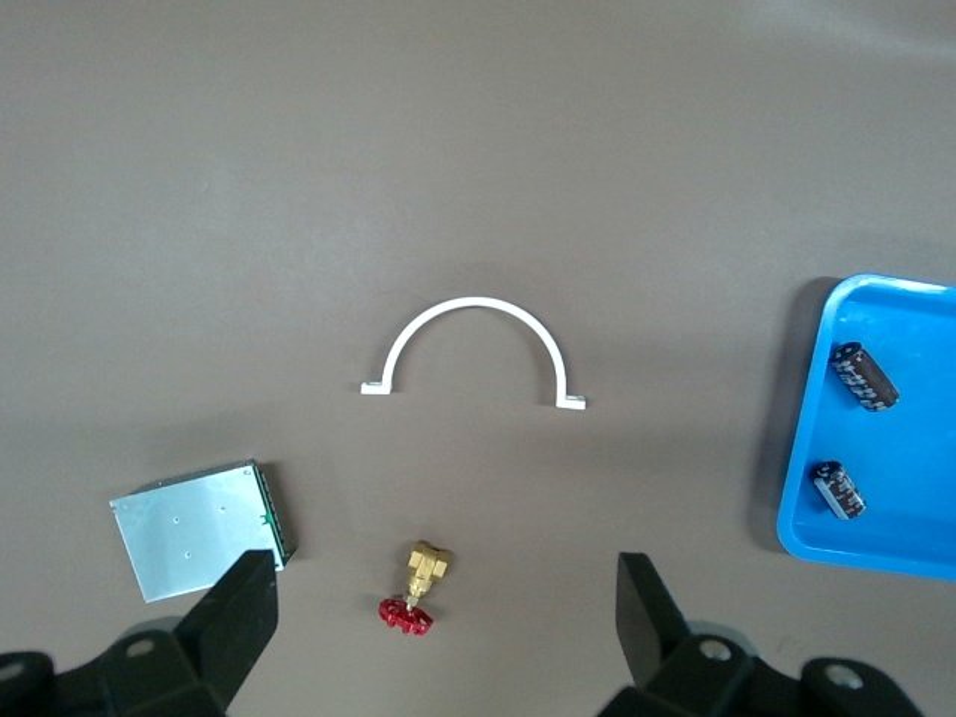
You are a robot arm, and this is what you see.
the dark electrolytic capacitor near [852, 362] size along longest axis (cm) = 6.5
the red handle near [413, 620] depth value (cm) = 52.0
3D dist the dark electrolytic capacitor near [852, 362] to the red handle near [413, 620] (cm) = 45.2
